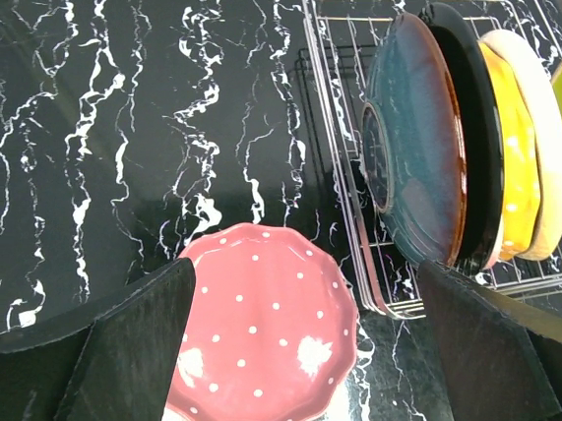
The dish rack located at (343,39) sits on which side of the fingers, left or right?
From what I can see, right.
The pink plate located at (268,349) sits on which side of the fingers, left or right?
From what I can see, left.
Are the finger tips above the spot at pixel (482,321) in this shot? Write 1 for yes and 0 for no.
1.
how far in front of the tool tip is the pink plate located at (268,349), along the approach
5.9 centimetres or so.
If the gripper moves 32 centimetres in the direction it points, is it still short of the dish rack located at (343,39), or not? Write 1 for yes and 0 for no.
1
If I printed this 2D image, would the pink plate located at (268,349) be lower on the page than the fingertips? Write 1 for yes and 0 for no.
1.
